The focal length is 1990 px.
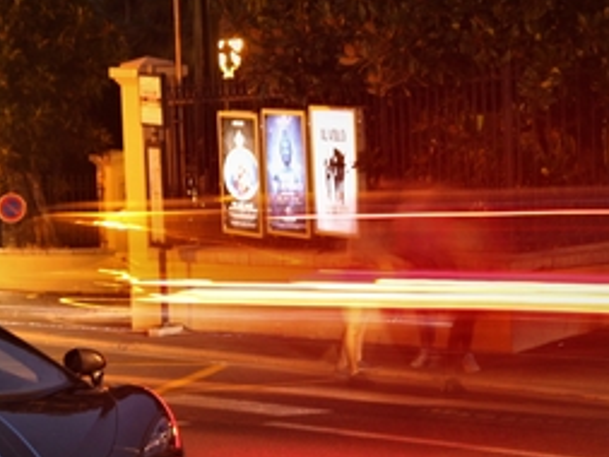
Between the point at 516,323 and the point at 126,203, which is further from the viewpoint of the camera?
the point at 126,203

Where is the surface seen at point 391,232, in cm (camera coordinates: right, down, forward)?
(95, 4, 2204)

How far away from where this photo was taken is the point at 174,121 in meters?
27.7

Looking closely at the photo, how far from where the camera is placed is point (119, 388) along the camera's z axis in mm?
9879

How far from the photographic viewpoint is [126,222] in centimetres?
3206

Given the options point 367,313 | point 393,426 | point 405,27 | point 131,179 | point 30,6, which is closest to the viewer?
point 393,426

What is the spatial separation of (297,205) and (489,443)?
1099 cm

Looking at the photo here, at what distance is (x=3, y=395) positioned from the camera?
953cm

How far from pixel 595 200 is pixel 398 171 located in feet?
8.40

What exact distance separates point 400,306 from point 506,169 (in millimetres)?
4519

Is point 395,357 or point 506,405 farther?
point 395,357

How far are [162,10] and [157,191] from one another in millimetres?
26326

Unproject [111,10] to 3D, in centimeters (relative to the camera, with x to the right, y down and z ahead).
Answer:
(-544, -615, 5610)

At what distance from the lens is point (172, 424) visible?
9.39 m

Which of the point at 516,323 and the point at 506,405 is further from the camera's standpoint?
the point at 516,323

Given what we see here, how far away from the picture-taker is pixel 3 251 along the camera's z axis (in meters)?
35.0

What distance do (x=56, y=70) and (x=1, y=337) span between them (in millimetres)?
28022

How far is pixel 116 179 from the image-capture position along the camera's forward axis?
118ft

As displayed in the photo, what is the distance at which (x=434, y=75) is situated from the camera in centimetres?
2574

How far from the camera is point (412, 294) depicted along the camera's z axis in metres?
20.5

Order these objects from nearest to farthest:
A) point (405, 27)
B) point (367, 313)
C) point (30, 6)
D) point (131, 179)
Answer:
point (367, 313), point (405, 27), point (131, 179), point (30, 6)

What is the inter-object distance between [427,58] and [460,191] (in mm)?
2001

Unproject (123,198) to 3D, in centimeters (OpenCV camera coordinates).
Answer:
(-327, -55, 3587)
